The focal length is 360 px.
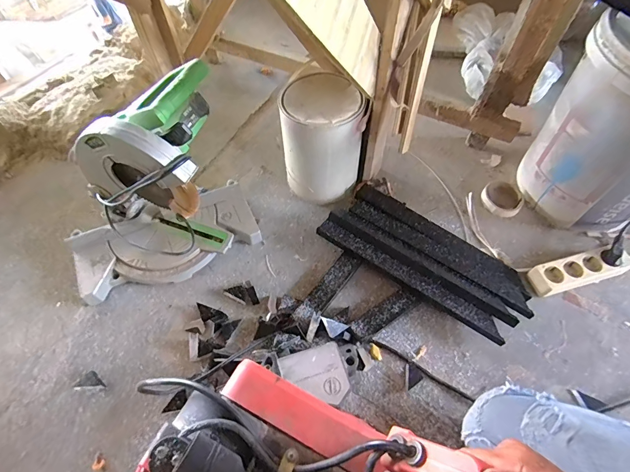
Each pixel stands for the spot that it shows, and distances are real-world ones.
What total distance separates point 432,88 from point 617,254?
2.118ft

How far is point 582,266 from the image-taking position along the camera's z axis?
71.6 centimetres

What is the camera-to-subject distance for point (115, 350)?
26.44 inches

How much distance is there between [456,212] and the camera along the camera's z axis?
0.84m

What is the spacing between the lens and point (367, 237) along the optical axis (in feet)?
2.46

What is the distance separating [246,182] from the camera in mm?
886

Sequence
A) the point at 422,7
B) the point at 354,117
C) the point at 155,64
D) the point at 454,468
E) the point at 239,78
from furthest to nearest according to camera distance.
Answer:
the point at 239,78 → the point at 155,64 → the point at 354,117 → the point at 422,7 → the point at 454,468

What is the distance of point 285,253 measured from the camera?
789 mm

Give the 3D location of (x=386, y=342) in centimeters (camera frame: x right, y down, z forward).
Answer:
(13.5, 20.1, 68.2)

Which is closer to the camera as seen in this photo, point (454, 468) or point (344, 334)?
point (454, 468)

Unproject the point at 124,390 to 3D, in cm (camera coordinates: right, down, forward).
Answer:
(-33.3, 26.9, 63.0)

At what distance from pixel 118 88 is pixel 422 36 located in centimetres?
78.1

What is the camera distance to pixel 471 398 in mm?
622

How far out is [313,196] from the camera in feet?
2.76

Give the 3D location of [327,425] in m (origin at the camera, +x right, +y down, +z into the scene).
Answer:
(0.013, 0.206, 0.392)

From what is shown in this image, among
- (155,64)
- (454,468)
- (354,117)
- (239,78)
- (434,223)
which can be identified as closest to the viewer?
(454,468)

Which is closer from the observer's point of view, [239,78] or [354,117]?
[354,117]

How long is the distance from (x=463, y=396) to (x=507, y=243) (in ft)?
1.15

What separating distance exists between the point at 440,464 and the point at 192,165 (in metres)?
0.52

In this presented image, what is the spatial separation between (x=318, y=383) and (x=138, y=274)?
423 mm

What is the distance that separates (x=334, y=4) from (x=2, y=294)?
0.81 m

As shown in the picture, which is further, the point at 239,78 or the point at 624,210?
the point at 239,78

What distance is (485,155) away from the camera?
0.93m
